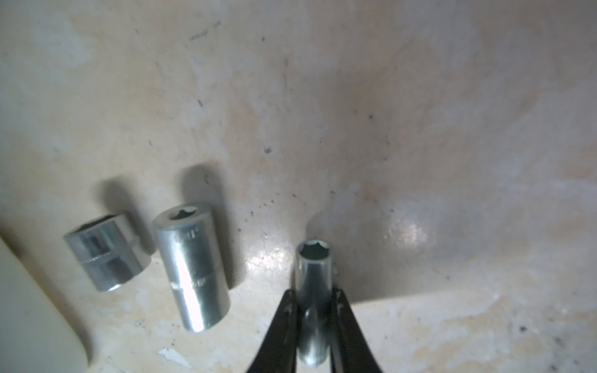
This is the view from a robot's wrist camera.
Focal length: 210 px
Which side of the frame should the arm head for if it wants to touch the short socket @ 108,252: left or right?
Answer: left
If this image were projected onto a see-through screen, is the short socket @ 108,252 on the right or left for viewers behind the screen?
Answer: right
